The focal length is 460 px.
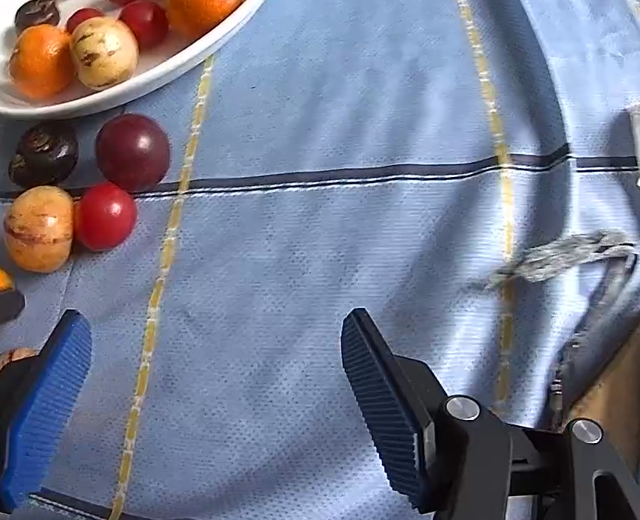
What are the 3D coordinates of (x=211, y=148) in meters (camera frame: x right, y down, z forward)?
(-0.055, -0.057, 0.227)

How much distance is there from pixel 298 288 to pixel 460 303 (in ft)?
0.22

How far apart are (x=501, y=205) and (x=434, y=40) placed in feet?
0.35

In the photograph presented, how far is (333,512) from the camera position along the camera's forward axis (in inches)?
6.17

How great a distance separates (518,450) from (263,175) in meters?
0.17

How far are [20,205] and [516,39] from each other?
27.7cm

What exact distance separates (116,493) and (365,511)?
0.10m

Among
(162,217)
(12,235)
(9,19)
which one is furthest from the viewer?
(9,19)

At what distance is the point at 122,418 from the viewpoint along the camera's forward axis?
18.2 centimetres

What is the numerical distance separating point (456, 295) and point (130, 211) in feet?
0.49

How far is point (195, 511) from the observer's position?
159mm

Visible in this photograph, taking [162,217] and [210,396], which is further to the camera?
[162,217]

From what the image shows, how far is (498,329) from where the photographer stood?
0.18 m

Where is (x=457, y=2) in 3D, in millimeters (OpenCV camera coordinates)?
(93, -151, 243)

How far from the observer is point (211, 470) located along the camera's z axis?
0.17 metres

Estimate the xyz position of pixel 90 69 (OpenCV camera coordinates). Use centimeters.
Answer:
(-11.8, -10.0, 20.5)

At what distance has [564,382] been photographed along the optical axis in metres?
0.16

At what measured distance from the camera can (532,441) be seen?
0.272ft

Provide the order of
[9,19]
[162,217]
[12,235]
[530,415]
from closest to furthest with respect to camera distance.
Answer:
[530,415] → [12,235] → [162,217] → [9,19]

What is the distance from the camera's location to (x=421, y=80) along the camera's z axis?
226mm

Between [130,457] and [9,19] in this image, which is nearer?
[130,457]

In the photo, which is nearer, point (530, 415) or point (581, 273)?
point (530, 415)

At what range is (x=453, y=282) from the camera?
18.5 centimetres
